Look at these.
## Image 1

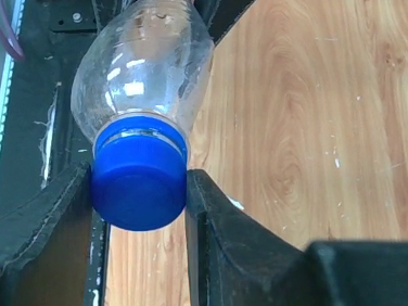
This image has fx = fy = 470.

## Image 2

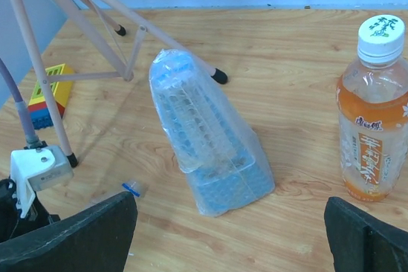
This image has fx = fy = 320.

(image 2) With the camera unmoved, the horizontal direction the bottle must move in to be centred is left.
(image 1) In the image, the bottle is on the left.
